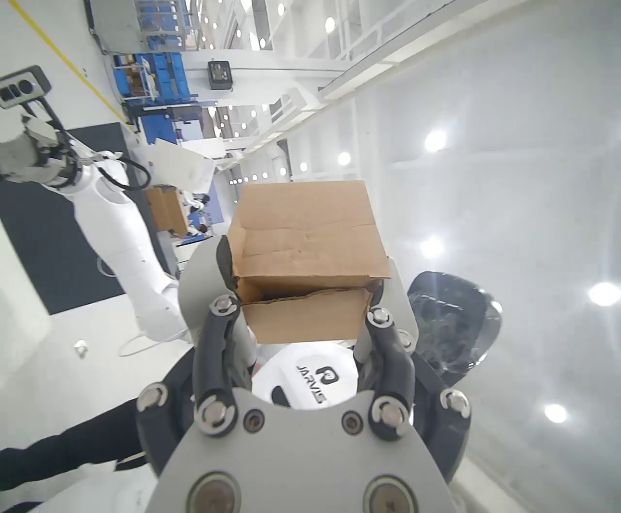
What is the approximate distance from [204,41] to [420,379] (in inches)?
344.26

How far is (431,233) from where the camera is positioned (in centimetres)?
504.1

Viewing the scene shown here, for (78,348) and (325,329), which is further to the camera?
(78,348)

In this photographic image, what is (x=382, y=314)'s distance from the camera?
9.0cm

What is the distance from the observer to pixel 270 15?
19.386ft

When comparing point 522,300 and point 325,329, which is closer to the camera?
point 325,329

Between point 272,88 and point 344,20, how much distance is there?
240.6cm

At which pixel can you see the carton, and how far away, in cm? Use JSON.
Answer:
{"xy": [307, 249], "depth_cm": 11.4}

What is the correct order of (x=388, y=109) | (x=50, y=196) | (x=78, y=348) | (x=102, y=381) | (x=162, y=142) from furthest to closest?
(x=388, y=109)
(x=102, y=381)
(x=78, y=348)
(x=162, y=142)
(x=50, y=196)

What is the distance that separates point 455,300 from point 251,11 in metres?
8.933

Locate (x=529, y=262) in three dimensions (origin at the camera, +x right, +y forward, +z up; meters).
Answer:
(3.334, 3.228, -0.037)

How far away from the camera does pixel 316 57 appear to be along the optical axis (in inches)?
242.98

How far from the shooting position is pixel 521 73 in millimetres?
3321

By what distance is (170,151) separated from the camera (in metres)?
1.102

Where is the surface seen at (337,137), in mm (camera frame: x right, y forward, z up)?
(1115, 7331, 3915)

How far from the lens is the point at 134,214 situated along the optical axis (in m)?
0.464

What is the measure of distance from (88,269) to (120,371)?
1.714m

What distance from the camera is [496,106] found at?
377.6cm
